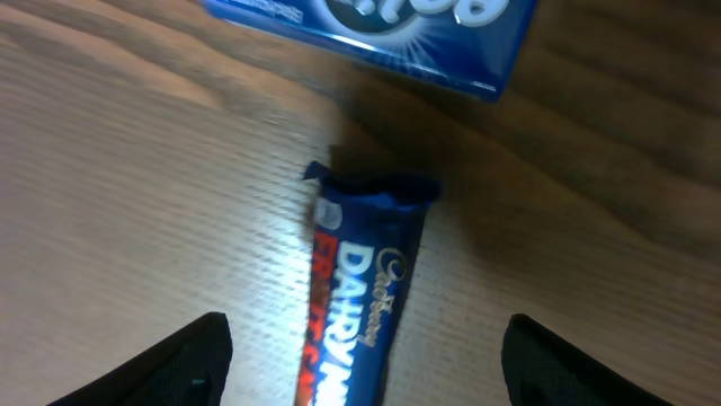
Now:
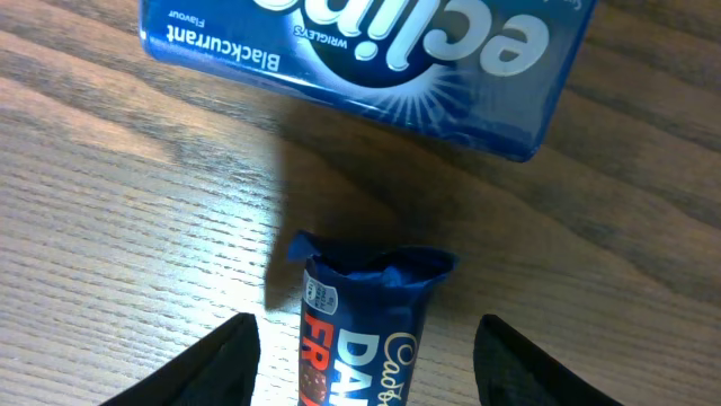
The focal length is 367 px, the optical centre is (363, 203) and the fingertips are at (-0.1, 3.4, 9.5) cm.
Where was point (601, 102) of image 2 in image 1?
[577, 60]
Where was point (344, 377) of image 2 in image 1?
[342, 284]
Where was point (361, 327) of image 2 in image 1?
[358, 240]
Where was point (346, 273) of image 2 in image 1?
[348, 194]
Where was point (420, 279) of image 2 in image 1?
[409, 202]
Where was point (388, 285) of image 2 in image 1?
[381, 206]
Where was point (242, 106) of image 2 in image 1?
[277, 62]
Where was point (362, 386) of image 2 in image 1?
[357, 293]
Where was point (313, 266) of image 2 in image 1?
[322, 188]
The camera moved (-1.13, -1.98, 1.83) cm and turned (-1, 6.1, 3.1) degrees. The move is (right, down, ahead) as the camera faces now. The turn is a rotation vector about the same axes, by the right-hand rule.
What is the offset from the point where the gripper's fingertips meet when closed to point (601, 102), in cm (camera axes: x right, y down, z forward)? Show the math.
Same point in image 1: (577, 60)
Lens distortion: small
Without the rotation = (577, 60) rotated by (1, -6.1, -3.1) degrees = (521, 50)
Disparity in x = 521 − 601 = -80 px
Pixels from centre = 521 − 363 = 158 px
Depth = (focal length × move right − pixels from centre × move ahead) / disparity = (367 × (-1.13) − 158 × 1.83) / (-80) = (-414.71 − 289.14) / (-80) = -703.85 / (-80) = 8.8 cm
Right of the camera = (x − centre x) × depth / focal length = (601 − 363) × 8.8 / 367 = 5.7 cm
Down from the camera = (y − centre y) × depth / focal length = (102 − 203) × 8.8 / 367 = -2.4 cm
From the fingertips = (right, down, depth) − fingertips = (5.7, -2.4, 8.8) − (-0.1, 3.4, 9.5) = (5.8, -5.8, -0.7) cm
Between the fingers? no
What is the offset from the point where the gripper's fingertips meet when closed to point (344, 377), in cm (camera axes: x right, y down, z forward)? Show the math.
Same point in image 1: (342, 284)
Lens distortion: small
Without the rotation = (342, 284) rotated by (1, -6.1, -3.1) degrees = (307, 280)
Disparity in y = 280 − 377 = -97 px
Pixels from centre = 280 − 203 = 77 px
Depth = (focal length × move down − pixels from centre × move ahead) / disparity = (367 × (-1.98) − 77 × 1.83) / (-97) = (-726.66 − 140.91) / (-97) = -867.57 / (-97) = 8.9 cm
Right of the camera = (x − centre x) × depth / focal length = (344 − 363) × 8.9 / 367 = -0.5 cm
Down from the camera = (y − centre y) × depth / focal length = (377 − 203) × 8.9 / 367 = 4.2 cm
From the fingertips = (right, down, depth) − fingertips = (-0.5, 4.2, 8.9) − (-0.1, 3.4, 9.5) = (-0.4, 0.8, -0.6) cm
Between the fingers? yes
